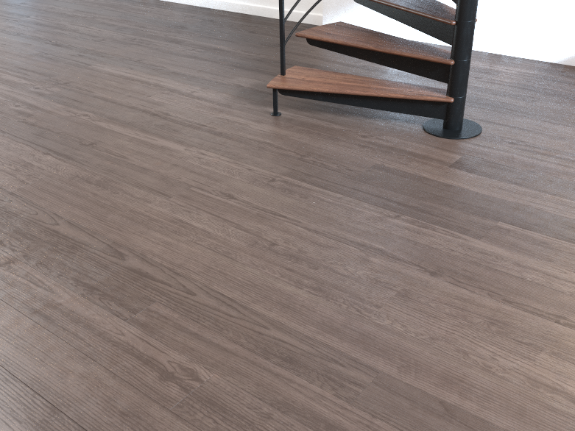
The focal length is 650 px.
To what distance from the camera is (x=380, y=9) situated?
371cm

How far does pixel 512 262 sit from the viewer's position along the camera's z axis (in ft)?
7.67

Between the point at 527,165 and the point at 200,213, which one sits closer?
the point at 200,213

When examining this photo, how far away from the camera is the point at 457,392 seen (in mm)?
1779

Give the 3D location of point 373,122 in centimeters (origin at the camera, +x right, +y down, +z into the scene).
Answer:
(46, -50, 355)

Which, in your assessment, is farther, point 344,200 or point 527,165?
point 527,165

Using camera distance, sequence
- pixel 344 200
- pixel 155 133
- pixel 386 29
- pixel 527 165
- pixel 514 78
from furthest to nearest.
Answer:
pixel 386 29 > pixel 514 78 > pixel 155 133 > pixel 527 165 > pixel 344 200

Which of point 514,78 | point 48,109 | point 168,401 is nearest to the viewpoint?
point 168,401

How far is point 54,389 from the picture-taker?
5.95ft

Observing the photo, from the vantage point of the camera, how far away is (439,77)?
335 centimetres

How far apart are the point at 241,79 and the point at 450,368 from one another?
285cm

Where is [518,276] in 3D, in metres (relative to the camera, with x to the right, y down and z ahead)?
(0.80, 0.21, 2.26)

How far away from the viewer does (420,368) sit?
1.86m

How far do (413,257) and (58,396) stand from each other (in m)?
1.29

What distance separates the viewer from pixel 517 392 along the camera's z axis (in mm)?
1776

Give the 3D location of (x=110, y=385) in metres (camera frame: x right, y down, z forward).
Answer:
(-0.50, 0.48, 1.83)

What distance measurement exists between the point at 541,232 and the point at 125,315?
1.57m

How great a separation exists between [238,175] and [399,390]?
1.48 m

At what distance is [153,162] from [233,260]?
3.25 ft

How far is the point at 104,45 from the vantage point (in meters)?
5.06

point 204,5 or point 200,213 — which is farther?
point 204,5

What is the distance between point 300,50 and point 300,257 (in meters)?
2.80

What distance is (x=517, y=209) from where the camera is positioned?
8.76 ft
